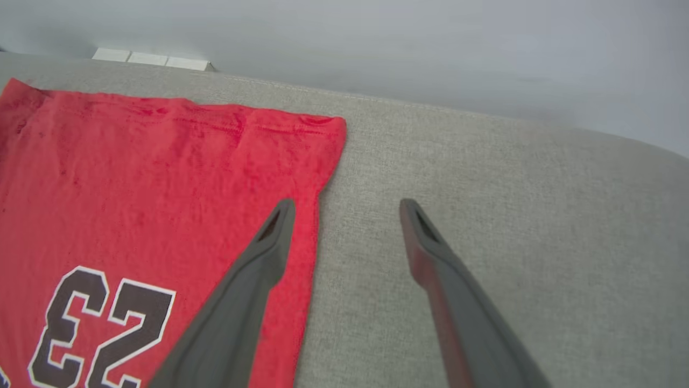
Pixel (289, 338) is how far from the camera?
Measured from the camera, pixel (289, 338) is 16.9 centimeters away.
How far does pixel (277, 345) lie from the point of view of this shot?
In this image, the depth of pixel (277, 345) is roughly 16.8 centimeters.
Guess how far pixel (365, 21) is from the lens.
Pixel (365, 21) sits 31.7 centimeters from the camera.
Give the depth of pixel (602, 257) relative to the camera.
Pixel (602, 257) has a depth from the camera of 18.8 centimeters.
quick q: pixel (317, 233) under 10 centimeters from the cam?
No
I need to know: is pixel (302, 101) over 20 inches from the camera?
No
